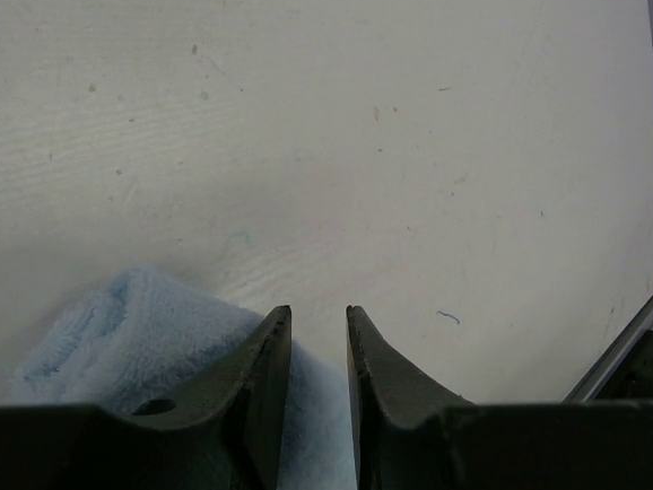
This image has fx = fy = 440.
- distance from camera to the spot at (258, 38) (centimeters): 20
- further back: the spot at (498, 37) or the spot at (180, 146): spot at (498, 37)
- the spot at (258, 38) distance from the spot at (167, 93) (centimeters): 5
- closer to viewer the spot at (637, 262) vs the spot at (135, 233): spot at (135, 233)
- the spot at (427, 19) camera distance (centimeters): 26
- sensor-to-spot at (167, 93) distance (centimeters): 18
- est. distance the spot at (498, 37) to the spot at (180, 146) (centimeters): 25
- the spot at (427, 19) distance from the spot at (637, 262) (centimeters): 38
